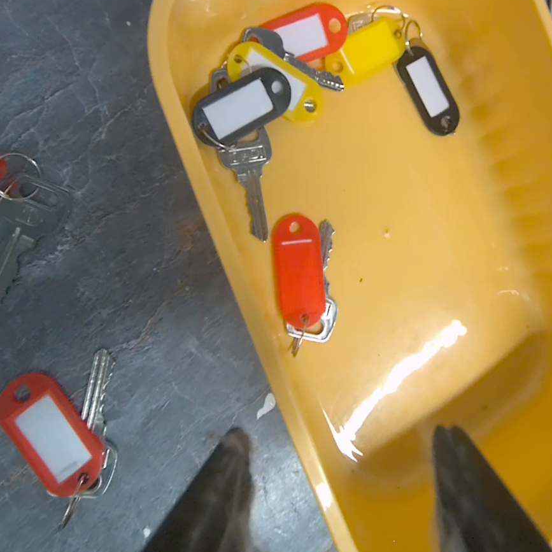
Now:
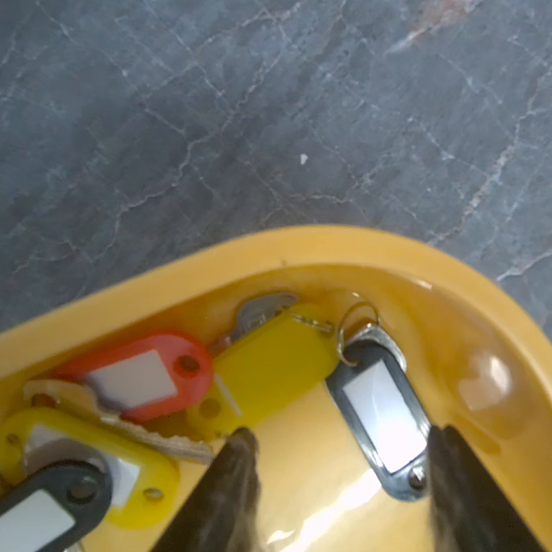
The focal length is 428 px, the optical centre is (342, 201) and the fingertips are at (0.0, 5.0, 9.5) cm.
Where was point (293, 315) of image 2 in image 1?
[380, 22]
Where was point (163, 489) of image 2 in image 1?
[315, 104]
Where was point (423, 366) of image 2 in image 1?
[446, 60]
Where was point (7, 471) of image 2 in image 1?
[233, 76]
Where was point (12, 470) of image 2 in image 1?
[236, 75]
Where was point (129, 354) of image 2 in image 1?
[302, 17]
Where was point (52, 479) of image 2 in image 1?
[262, 75]
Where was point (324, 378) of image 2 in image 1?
[393, 63]
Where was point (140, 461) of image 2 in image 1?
[304, 82]
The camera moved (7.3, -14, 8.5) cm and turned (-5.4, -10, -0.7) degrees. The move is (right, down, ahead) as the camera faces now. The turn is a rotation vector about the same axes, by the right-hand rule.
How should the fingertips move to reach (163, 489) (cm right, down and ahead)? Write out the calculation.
In image 1: (315, 104)
Lens distortion: small
With the camera's turn undone = (315, 104) rotated by (5.4, 10, 0.7) degrees = (392, 60)
Shift in y = 60 - 489 = -429 px
Pixels from centre = 60 - 201 = -141 px
Depth = (focal length × move down - pixels from centre × move ahead) / shift = (428 × (-14) - (-141) × 8.5) / (-429) = (-5992 - (-1198.5)) / (-429) = -4793.5 / (-429) = 11.2 cm
Right of the camera ≈ -4.7 cm
Down from the camera ≈ 7.1 cm
Offset = (right, down, depth) - fingertips = (-4.7, 7.1, 11.2) - (0.0, 5.0, 9.5) = (-4.7, 2.1, 1.7) cm
Would the fingertips close on that exact spot? no
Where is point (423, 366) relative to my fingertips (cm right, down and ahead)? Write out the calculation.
In image 1: (446, 60)
Lens distortion: small
With the camera's turn undone = (446, 60) rotated by (5.4, 10, 0.7) degrees = (538, 5)
Shift in y = 5 - 366 = -361 px
Pixels from centre = 5 - 201 = -196 px
Depth = (focal length × move down - pixels from centre × move ahead) / shift = (428 × (-14) - (-196) × 8.5) / (-361) = (-5992 - (-1666)) / (-361) = -4326 / (-361) = 12.0 cm
Right of the camera ≈ 2.3 cm
Down from the camera ≈ 4.3 cm
Offset = (right, down, depth) - fingertips = (2.3, 4.3, 12.0) - (0.0, 5.0, 9.5) = (2.3, -0.7, 2.5) cm
Would the fingertips close on that exact spot? no
